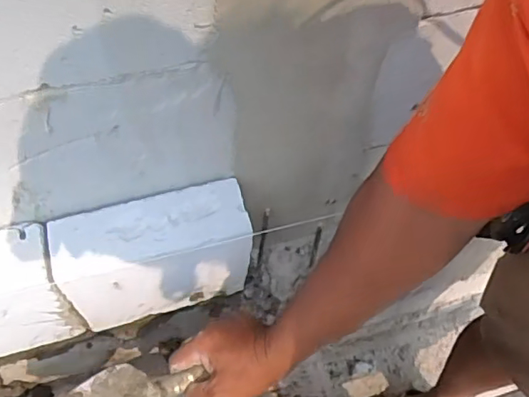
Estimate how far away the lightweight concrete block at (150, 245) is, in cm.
67.4
